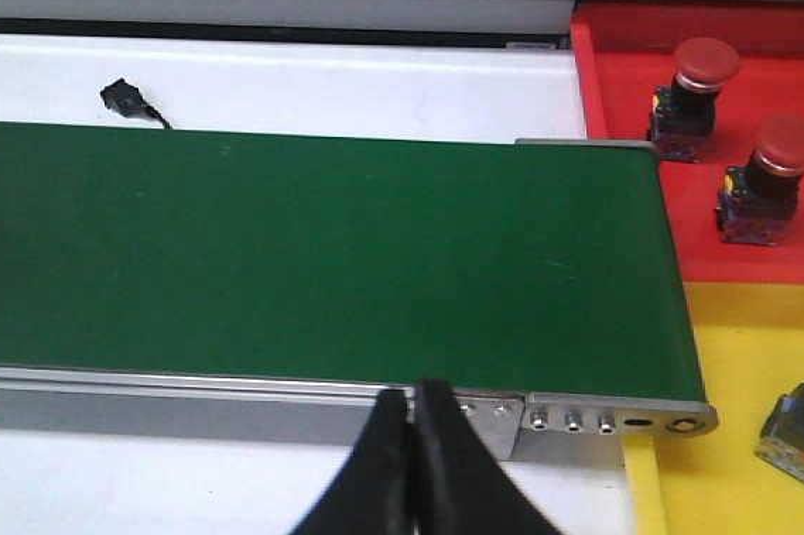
end effector lateral offset to the yellow tray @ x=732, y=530: 14.7 cm to the right.
L/R of the red button @ x=704, y=59 w.r.t. gripper: Right.
fingertip plane to the red button @ x=704, y=59: 33.0 cm.
lens-to-yellow tray distance: 32.6 cm.
